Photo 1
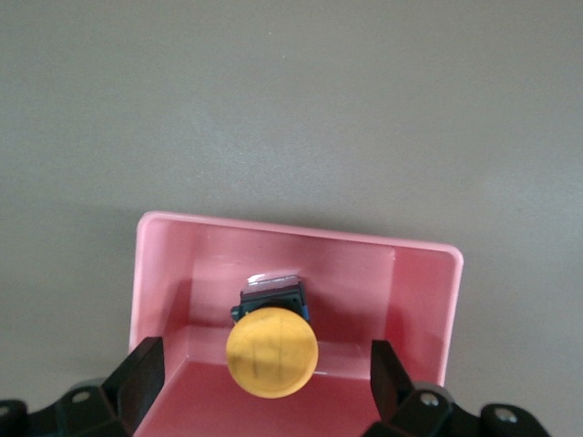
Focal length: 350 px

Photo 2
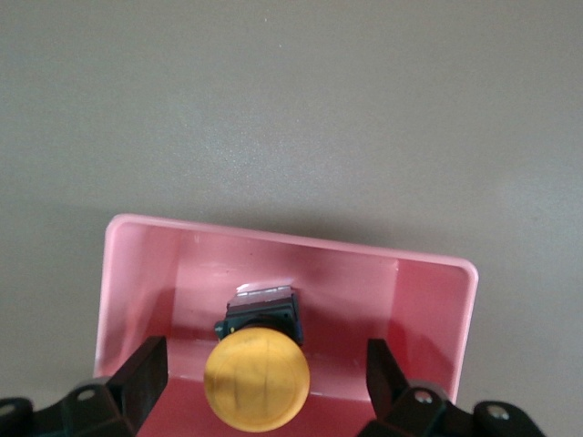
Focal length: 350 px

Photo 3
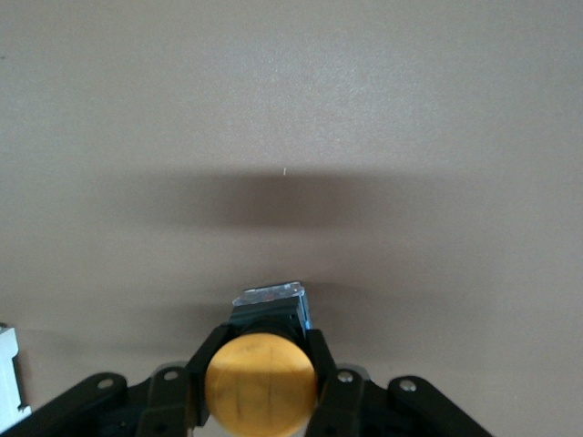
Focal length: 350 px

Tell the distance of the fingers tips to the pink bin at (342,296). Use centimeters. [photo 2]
6
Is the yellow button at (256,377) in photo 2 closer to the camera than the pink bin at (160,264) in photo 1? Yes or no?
Yes.
